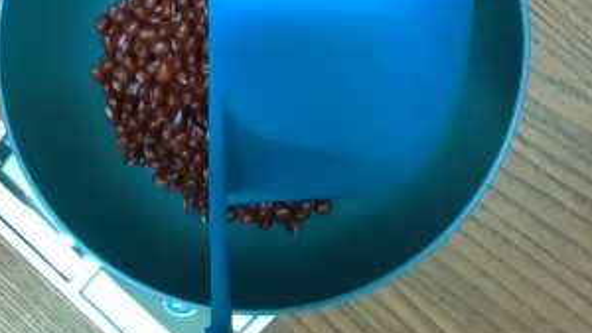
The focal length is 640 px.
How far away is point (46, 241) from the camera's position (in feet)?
0.953

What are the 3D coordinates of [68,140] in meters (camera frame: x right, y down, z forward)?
(-0.083, -0.009, 0.225)

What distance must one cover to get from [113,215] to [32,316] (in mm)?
119

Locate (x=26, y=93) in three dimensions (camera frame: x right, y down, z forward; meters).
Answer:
(-0.092, -0.025, 0.211)

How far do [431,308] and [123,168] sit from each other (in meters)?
0.157

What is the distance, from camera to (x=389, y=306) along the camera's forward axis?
30.4 centimetres

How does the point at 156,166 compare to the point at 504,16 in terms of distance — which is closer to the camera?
the point at 504,16

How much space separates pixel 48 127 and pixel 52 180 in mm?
21

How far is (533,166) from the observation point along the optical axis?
30.0 cm

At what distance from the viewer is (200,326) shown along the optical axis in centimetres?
28.7

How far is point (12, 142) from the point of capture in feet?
0.658

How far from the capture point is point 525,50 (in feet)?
0.633

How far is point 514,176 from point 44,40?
0.688 feet

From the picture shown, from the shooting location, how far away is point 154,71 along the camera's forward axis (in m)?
0.243

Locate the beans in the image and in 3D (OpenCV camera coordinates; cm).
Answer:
[158,38], at (-5.3, -4.9, 24.2)

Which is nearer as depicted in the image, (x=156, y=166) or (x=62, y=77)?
(x=62, y=77)

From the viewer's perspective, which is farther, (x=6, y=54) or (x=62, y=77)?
(x=62, y=77)

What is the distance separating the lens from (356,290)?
0.200 m
